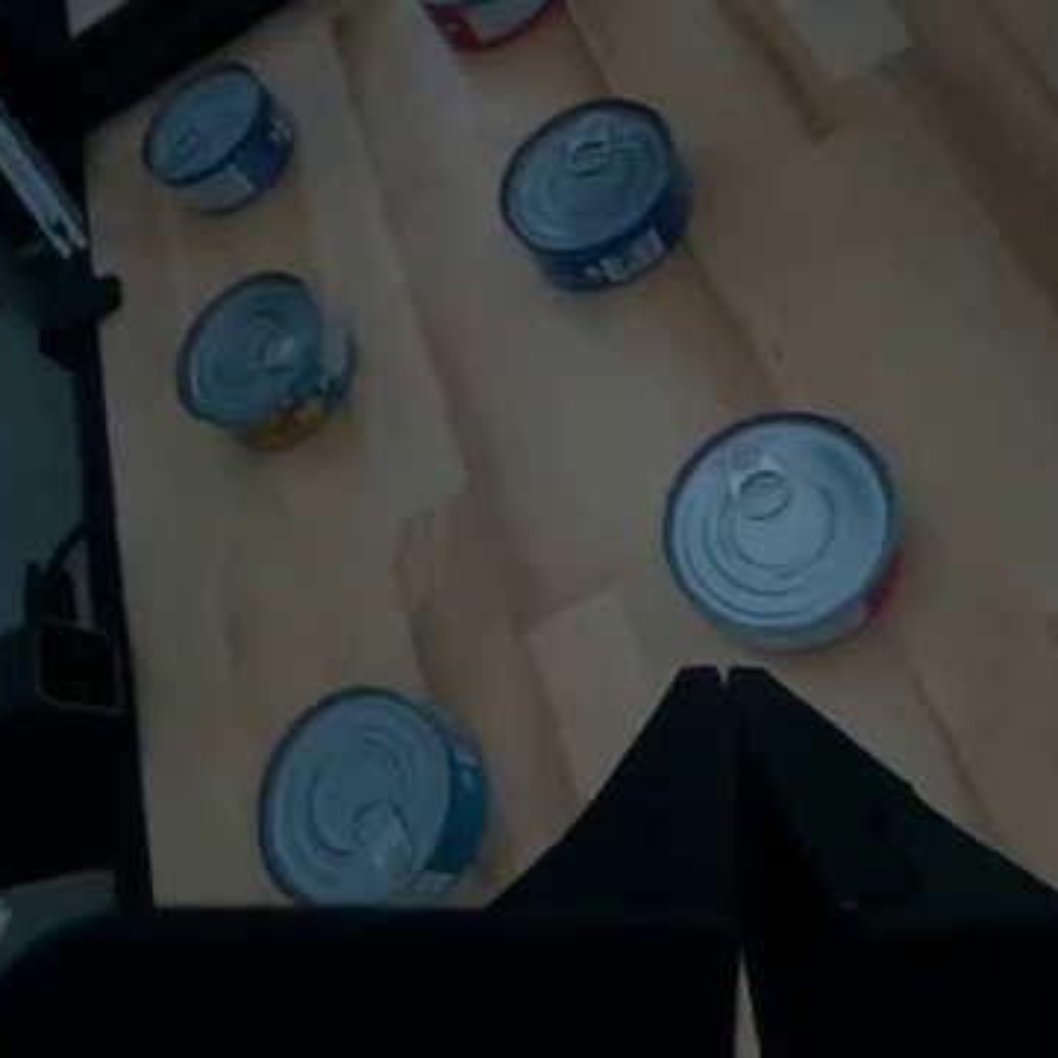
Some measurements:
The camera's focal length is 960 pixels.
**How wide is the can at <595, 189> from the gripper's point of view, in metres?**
about 0.078 m

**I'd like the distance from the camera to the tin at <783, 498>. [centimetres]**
about 34.6 cm

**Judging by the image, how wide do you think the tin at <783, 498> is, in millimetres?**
about 83 mm

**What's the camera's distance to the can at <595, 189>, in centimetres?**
about 43.5 cm

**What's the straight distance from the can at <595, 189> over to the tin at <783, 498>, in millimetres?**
about 184 mm

